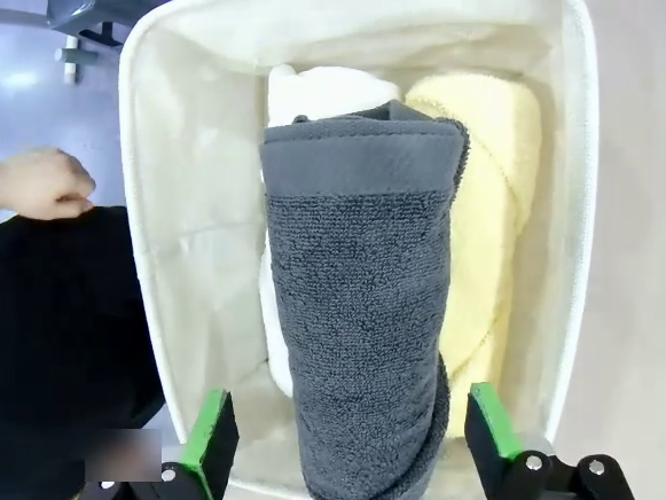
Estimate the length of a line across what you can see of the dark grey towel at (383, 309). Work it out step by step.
Physical span ≈ 7.0 cm
Edges: (279, 319), (445, 304)
Apparent span = sqrt((445 - 279)^2 + (319 - 304)^2) = 167 px
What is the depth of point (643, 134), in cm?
22.3
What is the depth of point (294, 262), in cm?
15.5
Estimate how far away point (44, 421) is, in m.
0.344
